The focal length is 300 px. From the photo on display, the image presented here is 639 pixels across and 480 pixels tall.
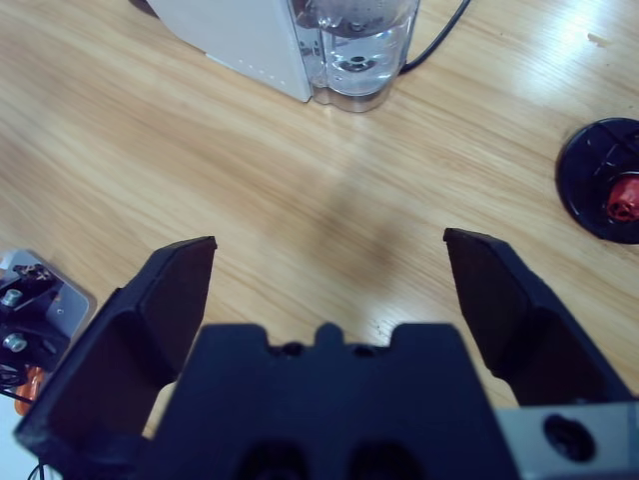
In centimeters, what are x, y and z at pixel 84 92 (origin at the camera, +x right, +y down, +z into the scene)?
(-26.9, -17.8, 32.1)

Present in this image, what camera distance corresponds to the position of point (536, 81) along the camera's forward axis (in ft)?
0.880

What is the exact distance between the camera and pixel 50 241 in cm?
30.4

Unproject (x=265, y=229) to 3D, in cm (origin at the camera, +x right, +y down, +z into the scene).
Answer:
(-5.9, -2.3, 28.0)

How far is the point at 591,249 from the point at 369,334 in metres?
0.201

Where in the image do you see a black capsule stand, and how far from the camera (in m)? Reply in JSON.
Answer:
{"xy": [599, 180], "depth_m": 0.242}

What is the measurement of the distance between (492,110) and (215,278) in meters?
0.300

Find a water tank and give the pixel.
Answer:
[359, 50]

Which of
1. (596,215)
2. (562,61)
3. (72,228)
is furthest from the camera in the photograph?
(72,228)

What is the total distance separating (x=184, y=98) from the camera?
12.05 inches

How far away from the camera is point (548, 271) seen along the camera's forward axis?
0.249 metres

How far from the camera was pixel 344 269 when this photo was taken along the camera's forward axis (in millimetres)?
267

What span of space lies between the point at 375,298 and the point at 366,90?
180mm

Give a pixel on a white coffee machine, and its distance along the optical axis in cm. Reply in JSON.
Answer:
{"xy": [249, 30], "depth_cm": 22.7}

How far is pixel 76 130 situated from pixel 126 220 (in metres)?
0.124

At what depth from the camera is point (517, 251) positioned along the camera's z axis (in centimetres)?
25.3

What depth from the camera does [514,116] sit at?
0.267 m

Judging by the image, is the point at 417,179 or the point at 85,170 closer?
the point at 417,179

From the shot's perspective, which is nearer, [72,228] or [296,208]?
[296,208]

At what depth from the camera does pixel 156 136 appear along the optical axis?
30.4cm
